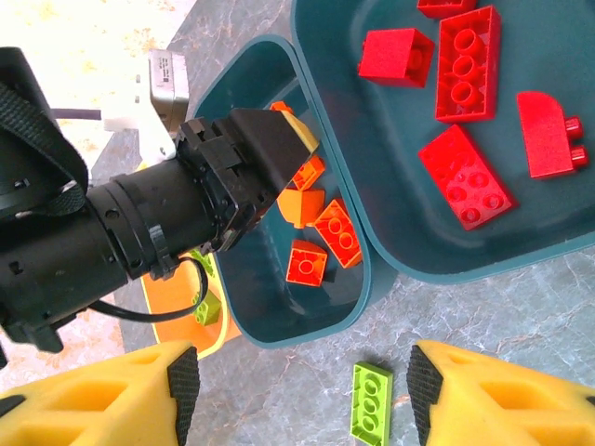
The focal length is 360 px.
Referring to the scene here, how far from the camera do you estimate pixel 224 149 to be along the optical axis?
0.199 metres

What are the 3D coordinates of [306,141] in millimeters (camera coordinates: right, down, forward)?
(3, -51, 237)

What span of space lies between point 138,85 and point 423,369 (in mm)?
223

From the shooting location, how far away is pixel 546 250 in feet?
0.542

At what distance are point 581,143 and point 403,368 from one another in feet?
0.651

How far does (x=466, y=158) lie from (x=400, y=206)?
54 mm

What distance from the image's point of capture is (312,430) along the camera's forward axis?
35.8 cm

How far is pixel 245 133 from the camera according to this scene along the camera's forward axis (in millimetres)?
218

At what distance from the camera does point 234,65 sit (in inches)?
12.48

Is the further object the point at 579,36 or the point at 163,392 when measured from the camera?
the point at 579,36

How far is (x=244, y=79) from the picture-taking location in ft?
1.103

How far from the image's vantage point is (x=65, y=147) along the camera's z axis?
0.524 feet

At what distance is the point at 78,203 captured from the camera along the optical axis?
173 millimetres

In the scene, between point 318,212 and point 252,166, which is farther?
point 318,212

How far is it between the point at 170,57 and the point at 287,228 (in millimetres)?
188

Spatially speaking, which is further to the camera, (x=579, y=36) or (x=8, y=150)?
(x=579, y=36)

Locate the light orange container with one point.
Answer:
(173, 306)

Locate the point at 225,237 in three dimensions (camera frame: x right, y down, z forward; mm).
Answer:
(-48, 11, 230)
